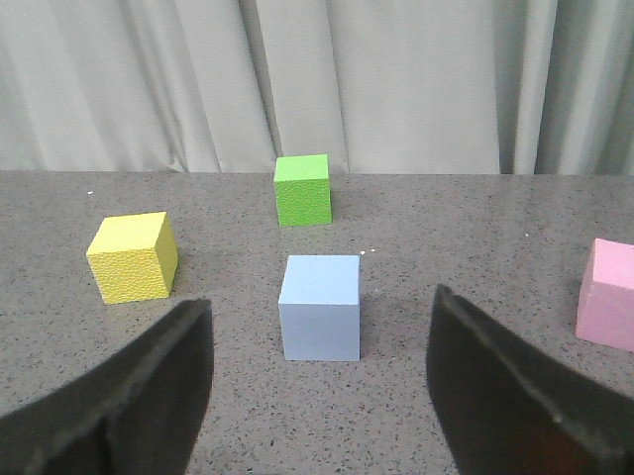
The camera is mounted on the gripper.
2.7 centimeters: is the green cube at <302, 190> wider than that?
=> yep
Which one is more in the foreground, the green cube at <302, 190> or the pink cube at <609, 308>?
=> the pink cube
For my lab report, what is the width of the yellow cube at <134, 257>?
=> 8.7 centimeters
